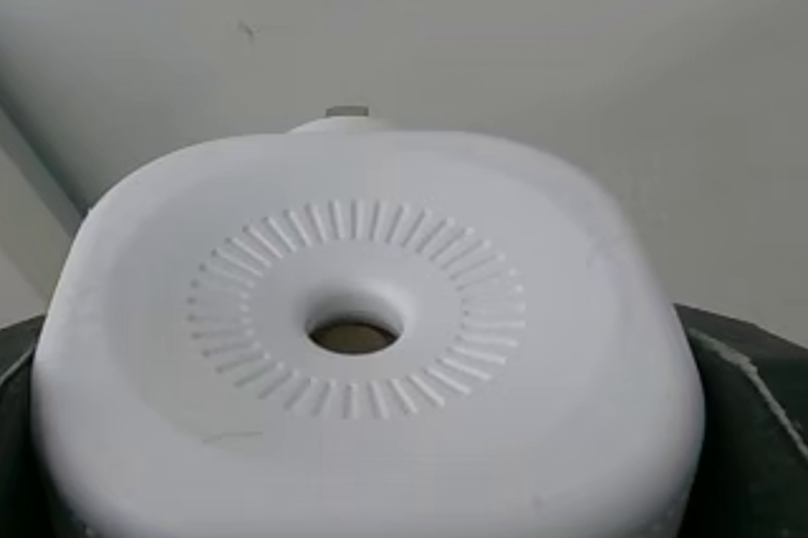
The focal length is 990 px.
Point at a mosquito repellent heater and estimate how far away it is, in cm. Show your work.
Location: (367, 390)
Edge pixels: (46, 467), (693, 467)
Size in the image = 693 − 46 = 647 px
True size ≈ 4.9 cm
Distance = focal length × true size / size in the image = 990 × 4.9 / 647 = 7.5 cm
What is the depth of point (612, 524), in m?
0.070
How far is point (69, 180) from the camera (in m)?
0.276
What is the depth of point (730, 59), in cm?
18.8
